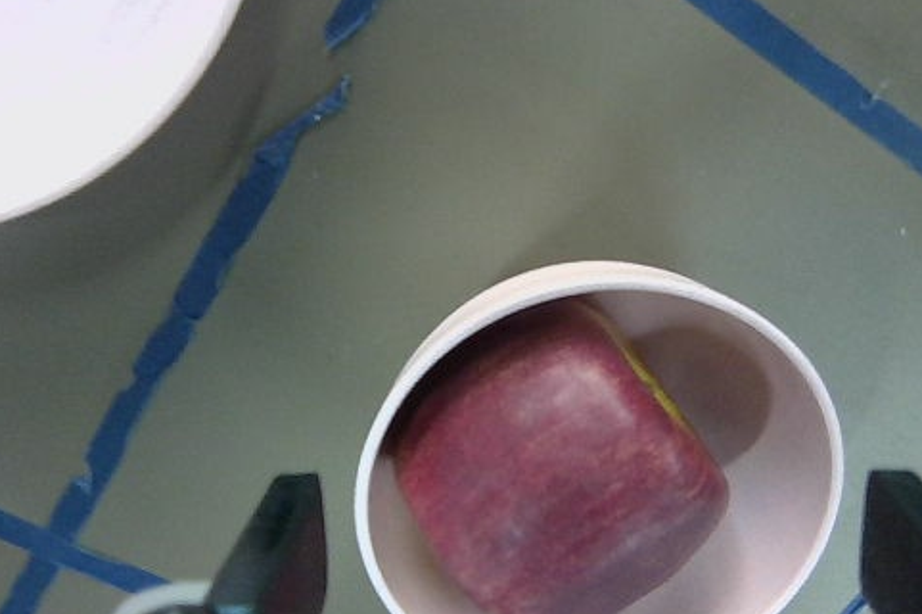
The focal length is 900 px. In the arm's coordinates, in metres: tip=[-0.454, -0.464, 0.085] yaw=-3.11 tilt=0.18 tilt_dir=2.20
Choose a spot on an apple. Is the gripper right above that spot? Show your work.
Apple: pixel (558, 482)
Going straight down, the gripper lands at: (556, 372)
Gap right in the image ≈ -0.001 m
Gap up in the image ≈ -0.023 m
Image right, in the arm's axes = (cos(yaw), sin(yaw)) = (cos(-3.11), sin(-3.11)) = (-1.000, -0.032)
Image up, in the arm's axes = (-sin(yaw), cos(yaw)) = (0.032, -1.000)
Move = gap right × image right + gap up × image up = -0.001 × (-1.000, -0.032) + (-0.023) × (0.032, -1.000) = (0.000, 0.023) m
Target = tip + move = (-0.454, -0.464) + (0.000, 0.023) = (-0.454, -0.441) m
Length of the move = √(0.000² + 0.023²) = 0.023 m
Lined up (within 0.02 m)? 0.023 ≥ 0.02, so no
